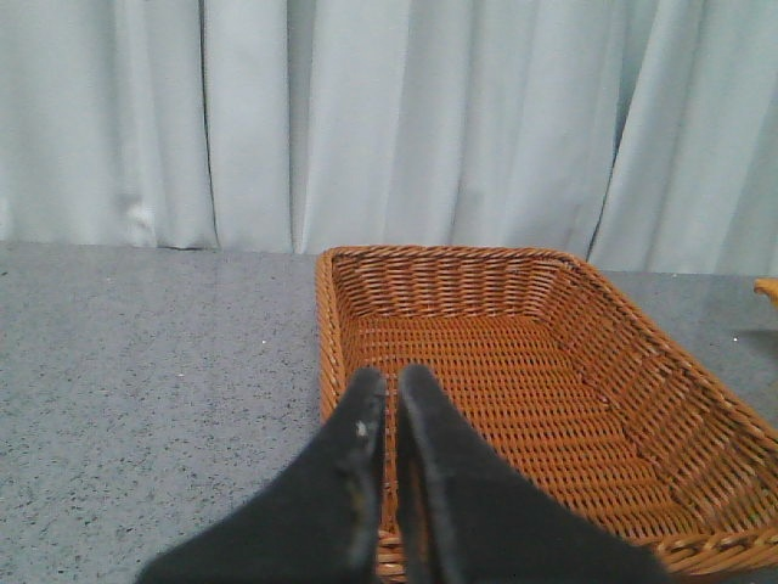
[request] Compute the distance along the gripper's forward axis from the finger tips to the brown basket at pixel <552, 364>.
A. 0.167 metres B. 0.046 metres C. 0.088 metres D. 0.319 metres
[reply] D
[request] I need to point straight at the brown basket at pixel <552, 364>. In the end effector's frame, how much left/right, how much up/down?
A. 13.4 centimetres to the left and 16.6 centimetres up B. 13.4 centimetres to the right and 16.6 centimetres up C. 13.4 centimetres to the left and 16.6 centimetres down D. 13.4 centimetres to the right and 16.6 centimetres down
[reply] D
